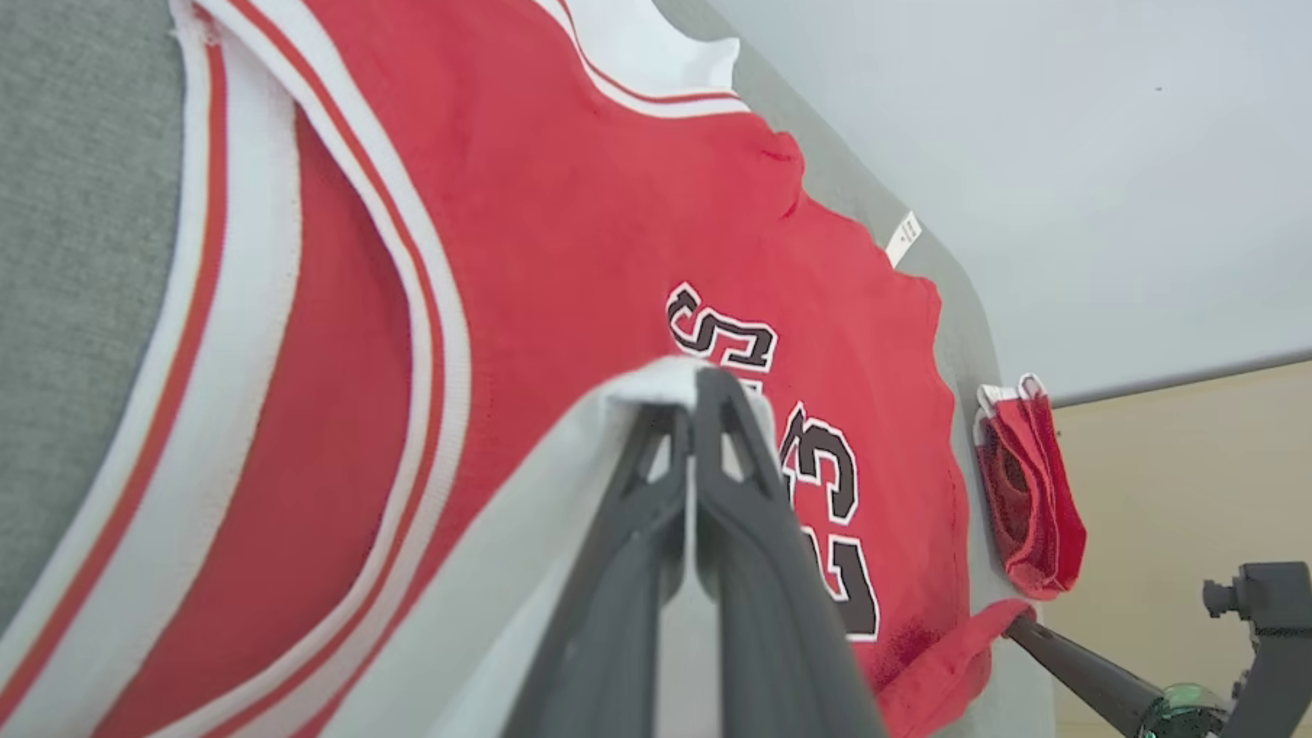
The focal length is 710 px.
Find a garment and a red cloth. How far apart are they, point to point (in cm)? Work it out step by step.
Garment: at (500, 216), depth ≈ 19.3 cm
Red cloth: at (1041, 535), depth ≈ 45.5 cm
Difference in the image plane ≈ 32.9 cm
Depth difference = 45.5 − 19.3 = 26.2 cm
Total distance = √(difference in the image plane² + depth difference²) = √(32.9² + 26.2²) = 42.1 cm
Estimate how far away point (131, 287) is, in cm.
12.4
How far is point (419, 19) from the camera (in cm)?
18.8
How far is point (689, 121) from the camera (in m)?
0.28
